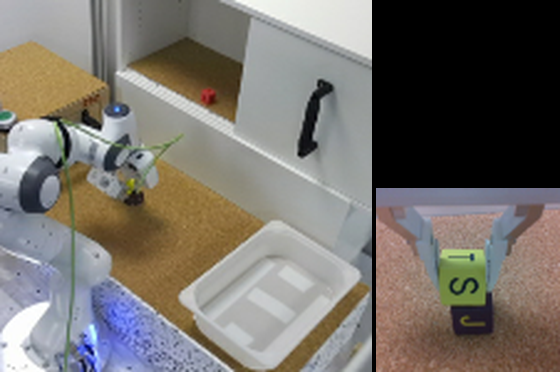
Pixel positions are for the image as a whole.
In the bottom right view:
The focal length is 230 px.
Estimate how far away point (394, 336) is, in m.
0.218
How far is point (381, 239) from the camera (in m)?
0.339
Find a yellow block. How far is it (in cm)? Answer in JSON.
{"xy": [467, 274], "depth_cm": 17.9}
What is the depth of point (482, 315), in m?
0.197
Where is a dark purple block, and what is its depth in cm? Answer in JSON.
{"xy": [468, 322], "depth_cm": 19.9}
